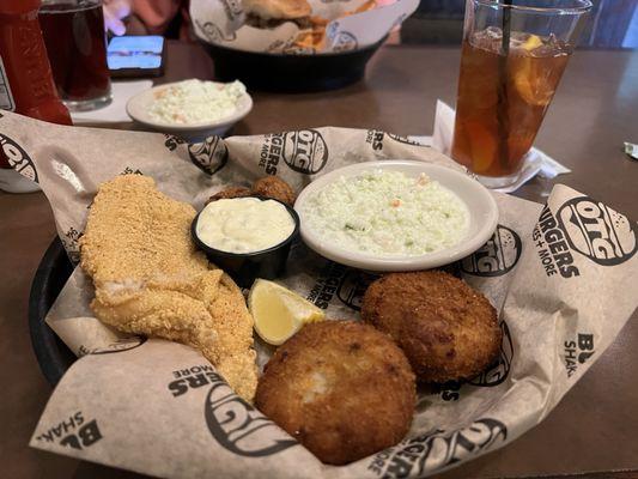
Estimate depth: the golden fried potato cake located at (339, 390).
42.0cm
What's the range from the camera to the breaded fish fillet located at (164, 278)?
46.7cm
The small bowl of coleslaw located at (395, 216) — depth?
52.0cm
